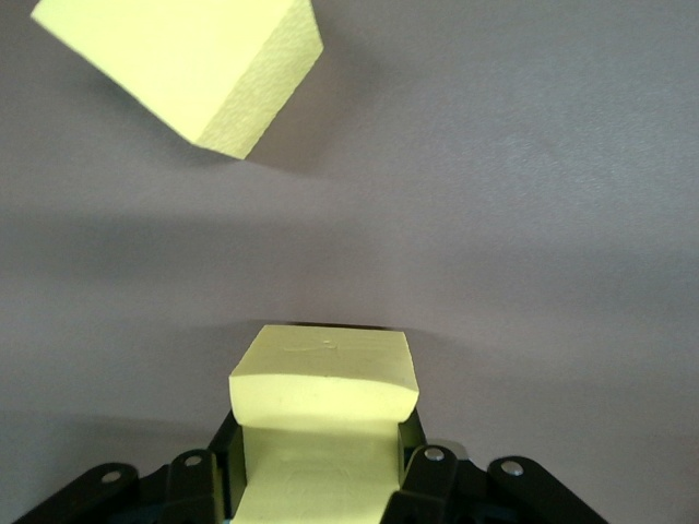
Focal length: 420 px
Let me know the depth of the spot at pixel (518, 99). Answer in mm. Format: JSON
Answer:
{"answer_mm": 184}
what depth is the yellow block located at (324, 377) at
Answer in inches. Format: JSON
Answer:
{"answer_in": 5.1}
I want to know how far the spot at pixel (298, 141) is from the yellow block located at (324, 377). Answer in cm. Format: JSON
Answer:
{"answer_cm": 11.0}
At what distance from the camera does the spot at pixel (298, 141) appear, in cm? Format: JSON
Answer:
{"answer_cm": 19.0}
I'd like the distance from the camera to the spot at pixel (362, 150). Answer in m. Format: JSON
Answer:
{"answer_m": 0.190}
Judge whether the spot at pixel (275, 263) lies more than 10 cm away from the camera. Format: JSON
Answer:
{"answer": true}
